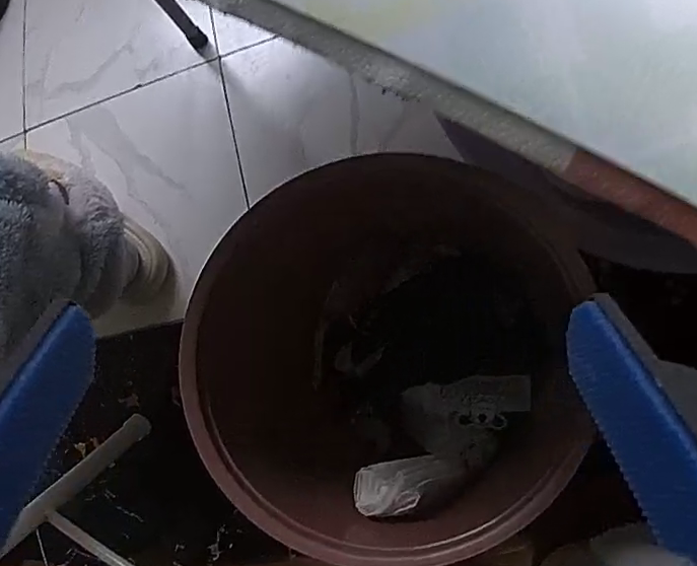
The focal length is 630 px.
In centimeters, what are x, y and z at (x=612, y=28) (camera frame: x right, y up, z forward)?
(6.5, 5.9, 13.4)

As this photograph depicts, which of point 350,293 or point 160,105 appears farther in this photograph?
point 160,105

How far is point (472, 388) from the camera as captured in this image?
0.487m

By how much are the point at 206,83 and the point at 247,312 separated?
38.9 cm

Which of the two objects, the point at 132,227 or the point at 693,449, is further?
the point at 132,227

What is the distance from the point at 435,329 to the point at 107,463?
0.362m

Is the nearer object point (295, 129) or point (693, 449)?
point (693, 449)

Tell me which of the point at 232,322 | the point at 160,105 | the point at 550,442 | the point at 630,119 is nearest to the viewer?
the point at 630,119

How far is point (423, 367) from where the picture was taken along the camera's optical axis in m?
0.497

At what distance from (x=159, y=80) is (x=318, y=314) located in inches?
15.34

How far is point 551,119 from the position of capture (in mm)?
140

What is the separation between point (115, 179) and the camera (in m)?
0.713

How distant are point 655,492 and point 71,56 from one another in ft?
2.815

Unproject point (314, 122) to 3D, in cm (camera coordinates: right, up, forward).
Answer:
(-3.8, 17.7, 67.4)

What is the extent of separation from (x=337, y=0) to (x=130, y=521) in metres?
0.661

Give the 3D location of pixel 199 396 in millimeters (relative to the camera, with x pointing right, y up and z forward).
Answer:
(-92, -74, 382)

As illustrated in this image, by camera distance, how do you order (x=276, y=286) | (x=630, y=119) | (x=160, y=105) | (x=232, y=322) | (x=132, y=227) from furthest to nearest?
(x=160, y=105)
(x=132, y=227)
(x=276, y=286)
(x=232, y=322)
(x=630, y=119)

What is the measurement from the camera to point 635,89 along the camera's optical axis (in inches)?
5.24

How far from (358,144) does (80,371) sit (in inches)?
22.76

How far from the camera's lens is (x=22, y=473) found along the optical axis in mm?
85

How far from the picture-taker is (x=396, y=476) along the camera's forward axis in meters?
0.404

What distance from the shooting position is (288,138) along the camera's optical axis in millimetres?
677

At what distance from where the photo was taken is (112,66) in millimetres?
735
